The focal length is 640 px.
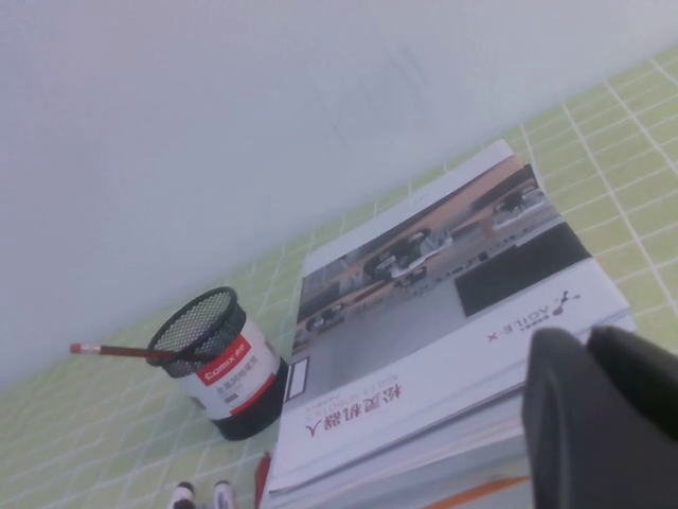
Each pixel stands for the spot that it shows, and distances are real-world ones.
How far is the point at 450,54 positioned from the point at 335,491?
519mm

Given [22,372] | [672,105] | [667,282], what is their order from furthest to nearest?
1. [22,372]
2. [672,105]
3. [667,282]

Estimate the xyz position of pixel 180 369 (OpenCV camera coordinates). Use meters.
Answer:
(-0.118, 0.085, 0.506)

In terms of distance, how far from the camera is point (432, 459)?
12.79 inches

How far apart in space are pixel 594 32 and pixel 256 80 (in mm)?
371

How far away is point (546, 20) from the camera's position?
0.676 metres

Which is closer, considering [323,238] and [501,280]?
[501,280]

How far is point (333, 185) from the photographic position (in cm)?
81.1

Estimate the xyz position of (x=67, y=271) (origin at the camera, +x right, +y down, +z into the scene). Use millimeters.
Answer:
(-385, 15, 944)

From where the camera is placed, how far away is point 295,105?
29.91 inches

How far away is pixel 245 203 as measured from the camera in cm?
84.4

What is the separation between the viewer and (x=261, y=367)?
0.527 metres

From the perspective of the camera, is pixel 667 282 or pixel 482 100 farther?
pixel 482 100

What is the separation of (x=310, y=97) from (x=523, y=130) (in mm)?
246

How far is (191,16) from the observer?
71.9 centimetres

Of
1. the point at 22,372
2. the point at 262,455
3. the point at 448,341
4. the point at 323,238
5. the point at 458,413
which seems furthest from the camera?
the point at 22,372

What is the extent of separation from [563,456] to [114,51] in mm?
776

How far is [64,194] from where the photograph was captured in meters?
0.871

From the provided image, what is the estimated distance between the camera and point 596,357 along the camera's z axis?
3.99 inches

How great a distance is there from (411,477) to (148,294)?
2.270 ft

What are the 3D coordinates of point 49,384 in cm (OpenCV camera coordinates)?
(-42.8, 18.7, 98.3)

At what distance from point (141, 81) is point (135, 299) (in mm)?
337

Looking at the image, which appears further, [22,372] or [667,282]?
[22,372]
